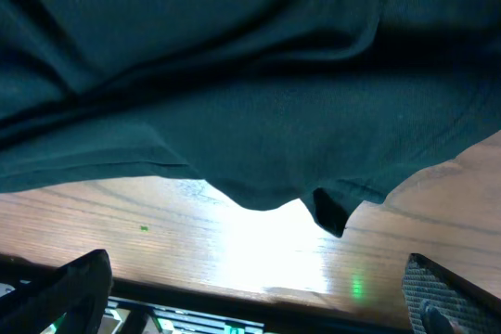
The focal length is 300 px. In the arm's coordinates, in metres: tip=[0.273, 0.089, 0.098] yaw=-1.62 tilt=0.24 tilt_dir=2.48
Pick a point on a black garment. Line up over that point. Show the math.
Black garment: pixel (289, 100)
Where the gripper would land: (281, 128)
Error right in the picture ≈ 0.004 m
Error up in the picture ≈ 0.016 m
Picture right, in the arm's axes = (cos(yaw), sin(yaw)) = (cos(-1.62), sin(-1.62)) = (-0.049, -0.999)
Picture up, in the arm's axes = (-sin(yaw), cos(yaw)) = (0.999, -0.049)
Move = error right · picture right + error up · picture up = 0.004 · (-0.049, -0.999) + 0.016 · (0.999, -0.049) = (0.016, -0.005) m
New position = tip + move = (0.273, 0.089) + (0.016, -0.005) = (0.289, 0.084) m
Distance to move = √(0.016² + (-0.005)²) = 0.017 m
Lined up already (within 0.02 m)? 0.017 < 0.02, so yes
